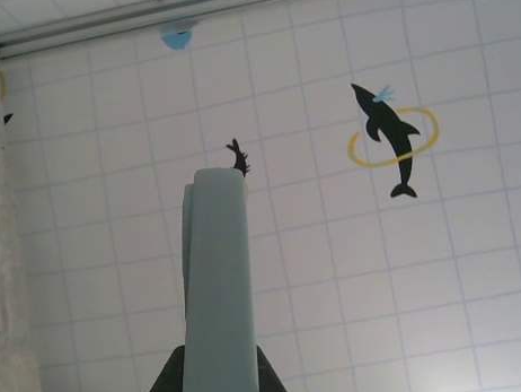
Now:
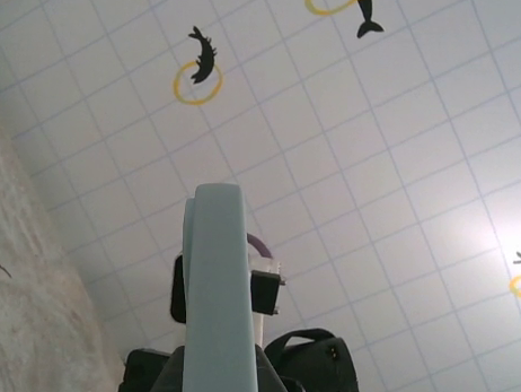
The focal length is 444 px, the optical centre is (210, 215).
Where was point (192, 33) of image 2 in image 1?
[230, 144]
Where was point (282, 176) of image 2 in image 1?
[282, 312]
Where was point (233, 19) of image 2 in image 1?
[274, 144]
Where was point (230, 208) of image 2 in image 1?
moved
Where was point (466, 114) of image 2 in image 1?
[481, 301]
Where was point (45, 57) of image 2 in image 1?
[77, 123]
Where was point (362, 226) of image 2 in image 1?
[352, 387]
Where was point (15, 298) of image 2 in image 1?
out of view
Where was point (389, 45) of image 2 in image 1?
[419, 213]
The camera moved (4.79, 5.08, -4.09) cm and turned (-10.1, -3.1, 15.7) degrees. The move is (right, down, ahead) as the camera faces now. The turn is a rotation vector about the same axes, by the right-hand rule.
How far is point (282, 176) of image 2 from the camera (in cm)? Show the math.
Match in image 1: (282, 312)
Lens distortion: small
Without the rotation = (282, 312) rotated by (10.1, 3.1, -15.7) degrees = (318, 208)
Disparity in x = 318 - 282 = 36 px
Pixels from centre = 318 - 210 = 108 px
Depth = (focal length * move right - pixels from centre * move ahead) / disparity = (444 * 4.79 - 108 * (-4.09)) / 36 = (2126.76 - (-441.72)) / 36 = 2568.48 / 36 = 71.3 cm
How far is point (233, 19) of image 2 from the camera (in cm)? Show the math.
Match in image 1: (274, 144)
Lens distortion: small
Without the rotation = (274, 144) rotated by (10.1, 3.1, -15.7) degrees = (268, 41)
Disparity in x = 268 - 233 = 35 px
Pixels from centre = 268 - 210 = 58 px
Depth = (focal length * move right - pixels from centre * move ahead) / disparity = (444 * 4.79 - 58 * (-4.09)) / 35 = (2126.76 - (-237.22)) / 35 = 2363.98 / 35 = 67.5 cm
